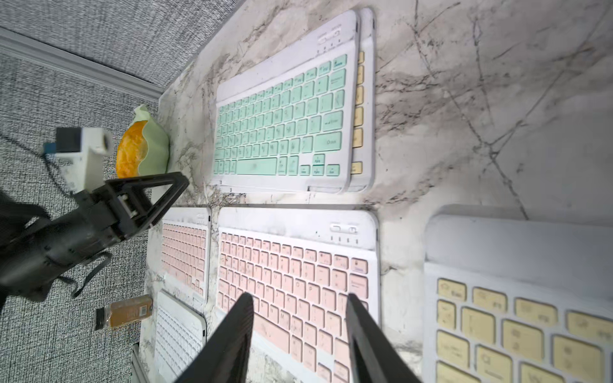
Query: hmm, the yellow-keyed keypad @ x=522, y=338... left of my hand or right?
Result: My answer: right.
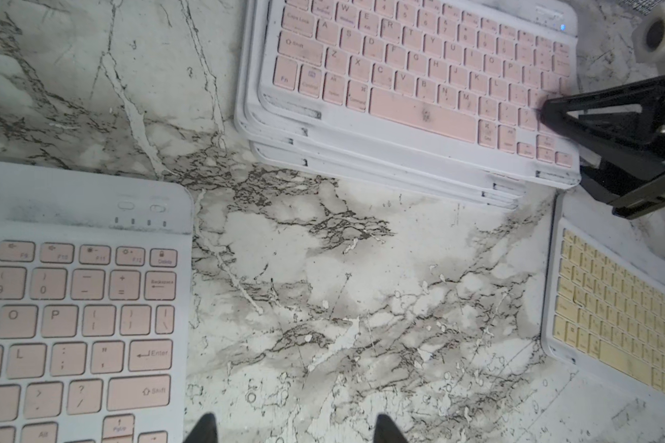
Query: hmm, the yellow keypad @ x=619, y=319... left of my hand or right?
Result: My answer: right.
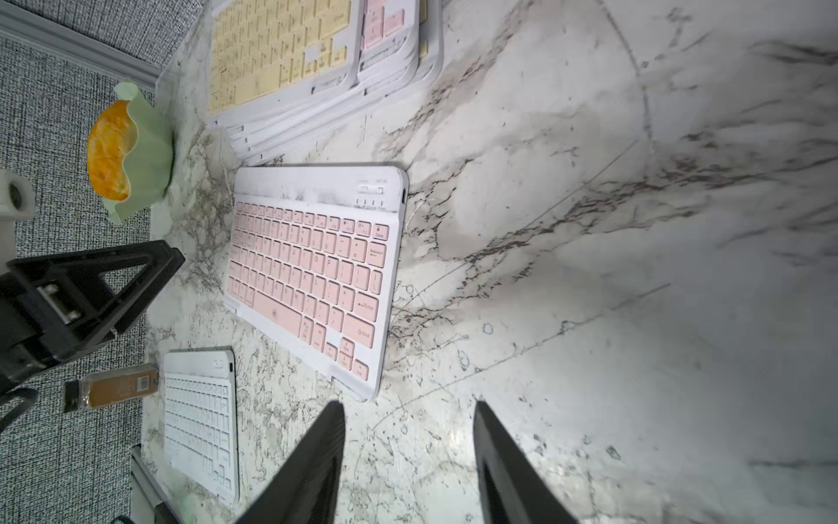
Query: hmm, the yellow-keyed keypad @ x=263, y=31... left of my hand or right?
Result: My answer: left.
